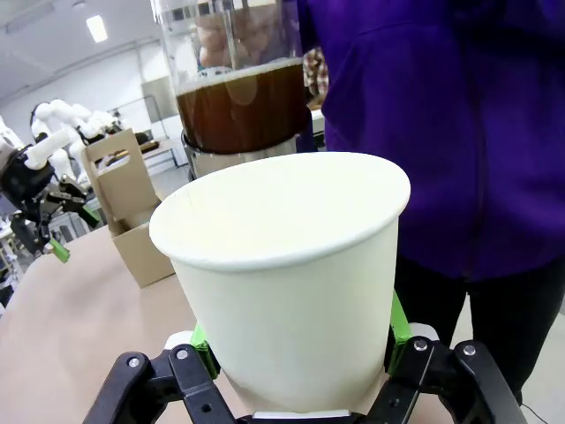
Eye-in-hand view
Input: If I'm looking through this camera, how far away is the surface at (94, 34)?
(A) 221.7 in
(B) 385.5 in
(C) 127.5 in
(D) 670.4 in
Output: C
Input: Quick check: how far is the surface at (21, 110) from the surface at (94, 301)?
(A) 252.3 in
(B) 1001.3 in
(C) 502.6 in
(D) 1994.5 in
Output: A
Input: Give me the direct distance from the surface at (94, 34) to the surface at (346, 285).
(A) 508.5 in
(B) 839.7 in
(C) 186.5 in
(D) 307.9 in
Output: C
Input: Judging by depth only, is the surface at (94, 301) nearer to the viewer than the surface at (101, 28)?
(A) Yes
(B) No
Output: A
